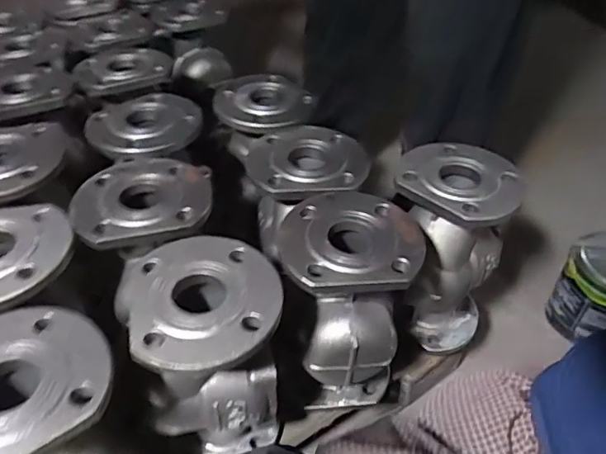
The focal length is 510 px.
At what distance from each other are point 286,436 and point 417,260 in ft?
1.067

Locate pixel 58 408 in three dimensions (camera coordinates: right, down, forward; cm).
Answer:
(-19.2, 14.2, 40.0)

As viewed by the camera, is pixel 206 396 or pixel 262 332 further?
pixel 206 396

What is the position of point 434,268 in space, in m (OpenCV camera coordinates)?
(0.167, 0.053, 0.646)

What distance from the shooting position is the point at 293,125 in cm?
72.3

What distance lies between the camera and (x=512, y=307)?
1050mm

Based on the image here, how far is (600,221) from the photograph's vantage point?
1.247 m

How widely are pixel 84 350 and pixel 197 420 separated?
16.5 cm

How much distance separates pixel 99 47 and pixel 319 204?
21.64 inches

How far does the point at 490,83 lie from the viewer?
1.029m

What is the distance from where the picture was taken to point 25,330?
457mm

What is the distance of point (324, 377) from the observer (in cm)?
61.5

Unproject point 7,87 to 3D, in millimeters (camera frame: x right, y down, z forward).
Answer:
(-454, -215, 782)

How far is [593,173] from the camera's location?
3.850ft

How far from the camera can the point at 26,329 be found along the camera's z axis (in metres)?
0.458

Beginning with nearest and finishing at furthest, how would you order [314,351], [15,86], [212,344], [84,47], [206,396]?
[212,344]
[206,396]
[314,351]
[15,86]
[84,47]

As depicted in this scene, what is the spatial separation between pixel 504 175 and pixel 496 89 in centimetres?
48.2

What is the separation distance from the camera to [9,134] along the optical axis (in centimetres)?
67.0

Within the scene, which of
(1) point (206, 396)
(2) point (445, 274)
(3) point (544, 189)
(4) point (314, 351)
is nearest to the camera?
(1) point (206, 396)

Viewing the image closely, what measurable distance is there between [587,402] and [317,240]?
371mm

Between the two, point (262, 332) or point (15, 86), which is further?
point (15, 86)

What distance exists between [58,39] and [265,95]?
20.95 inches

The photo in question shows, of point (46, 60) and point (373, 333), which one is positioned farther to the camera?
point (46, 60)
